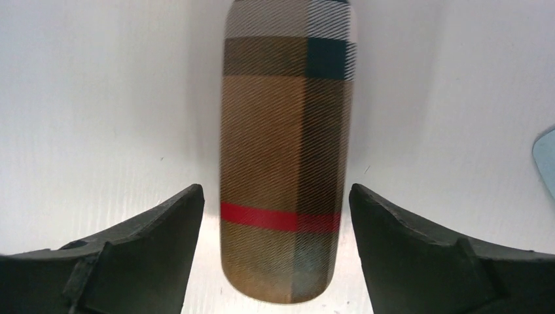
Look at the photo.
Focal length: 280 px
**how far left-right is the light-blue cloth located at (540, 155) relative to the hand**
150 mm to the right

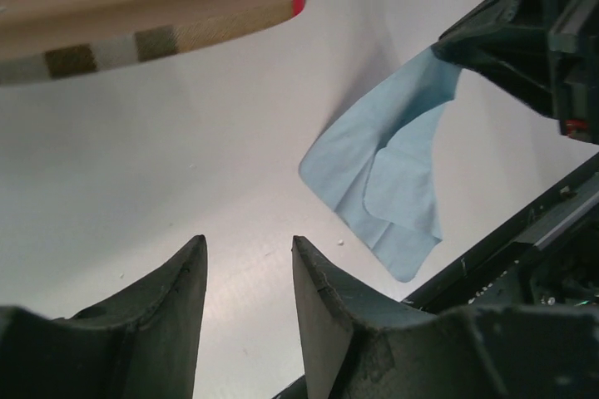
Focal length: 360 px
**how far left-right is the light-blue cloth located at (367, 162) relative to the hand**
83 mm to the right

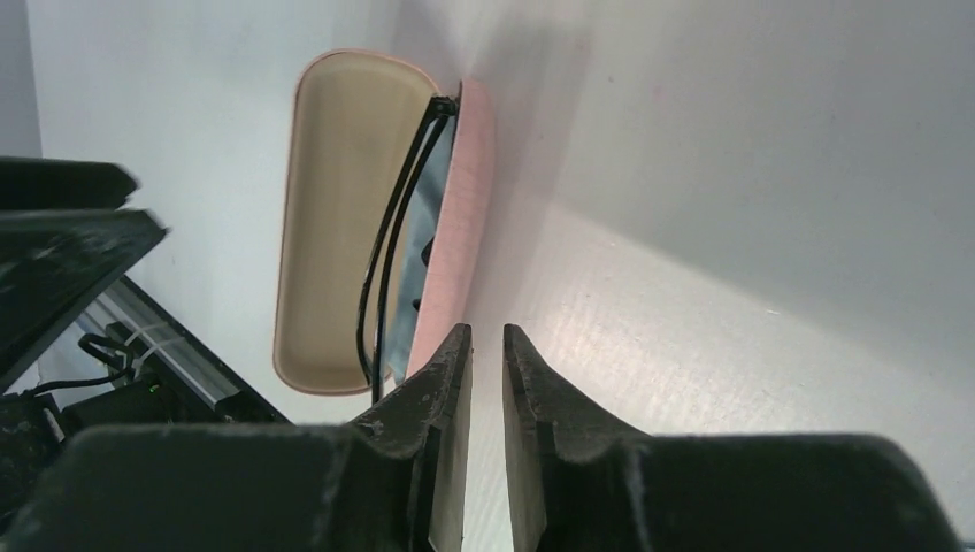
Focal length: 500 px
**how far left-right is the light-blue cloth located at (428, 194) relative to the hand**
26 mm to the left

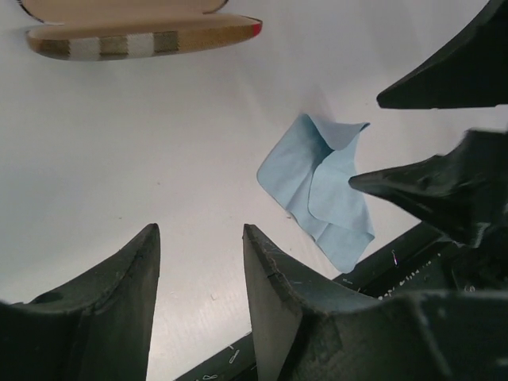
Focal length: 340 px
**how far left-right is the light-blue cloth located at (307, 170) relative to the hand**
95 mm to the right

